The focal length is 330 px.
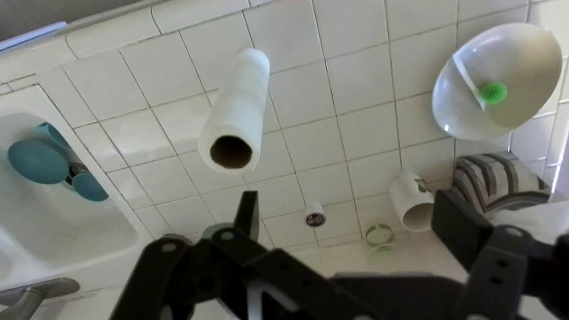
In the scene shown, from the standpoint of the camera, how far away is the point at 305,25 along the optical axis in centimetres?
53.6

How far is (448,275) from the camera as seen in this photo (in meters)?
0.734

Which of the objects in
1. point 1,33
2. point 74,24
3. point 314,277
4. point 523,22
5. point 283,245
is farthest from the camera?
point 1,33

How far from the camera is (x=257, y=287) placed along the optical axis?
0.092 meters

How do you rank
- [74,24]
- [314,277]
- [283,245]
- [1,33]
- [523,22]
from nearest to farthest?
[314,277], [523,22], [74,24], [283,245], [1,33]

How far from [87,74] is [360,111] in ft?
1.647

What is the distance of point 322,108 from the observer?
0.624 metres

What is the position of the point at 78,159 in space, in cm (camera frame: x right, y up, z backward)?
(-56.8, 0.9, -88.7)

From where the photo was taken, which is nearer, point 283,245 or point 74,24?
point 74,24

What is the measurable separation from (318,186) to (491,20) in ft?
1.438

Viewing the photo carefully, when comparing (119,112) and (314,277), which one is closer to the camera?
(314,277)

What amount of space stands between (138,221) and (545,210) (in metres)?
0.950

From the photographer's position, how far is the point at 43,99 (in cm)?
60.3

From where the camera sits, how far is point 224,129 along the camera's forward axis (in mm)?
342

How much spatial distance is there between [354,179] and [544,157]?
40.4 cm

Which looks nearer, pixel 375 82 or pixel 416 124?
pixel 375 82

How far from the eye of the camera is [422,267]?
0.757 meters

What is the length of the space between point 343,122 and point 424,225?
280 mm

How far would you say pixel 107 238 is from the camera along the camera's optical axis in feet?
3.016

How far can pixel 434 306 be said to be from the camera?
3.33 inches

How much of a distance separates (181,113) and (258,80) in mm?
221

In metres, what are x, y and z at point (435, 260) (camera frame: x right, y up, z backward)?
(0.348, -0.230, -0.766)

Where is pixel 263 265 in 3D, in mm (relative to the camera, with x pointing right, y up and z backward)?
(-6, -29, -91)
